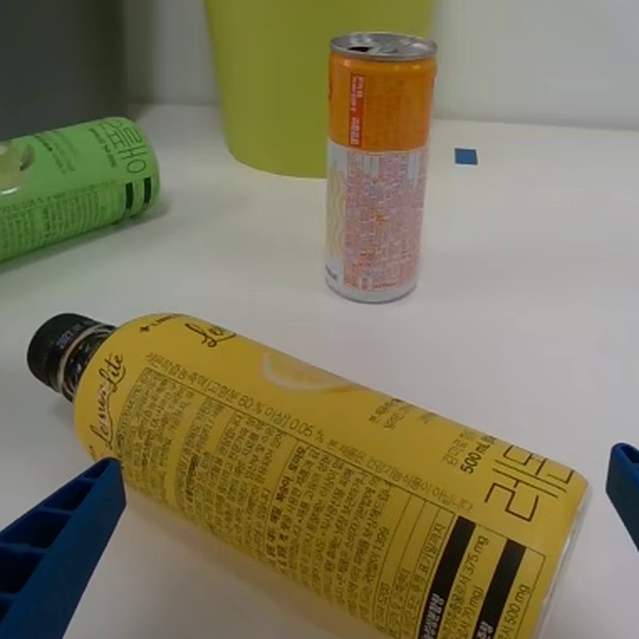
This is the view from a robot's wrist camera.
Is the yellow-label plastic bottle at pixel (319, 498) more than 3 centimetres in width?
Yes

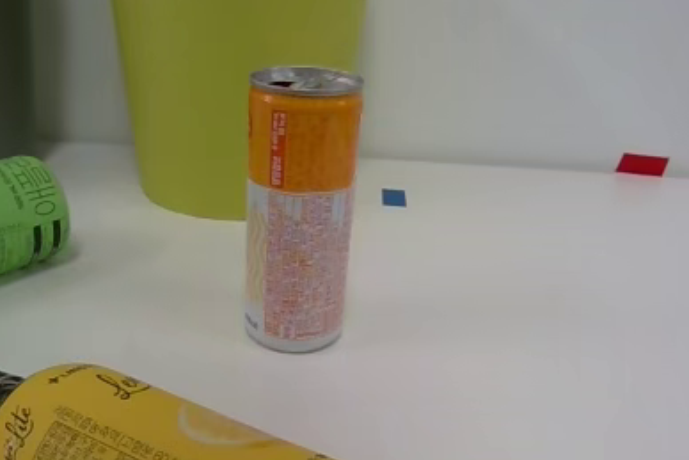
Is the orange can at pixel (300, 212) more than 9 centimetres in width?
No

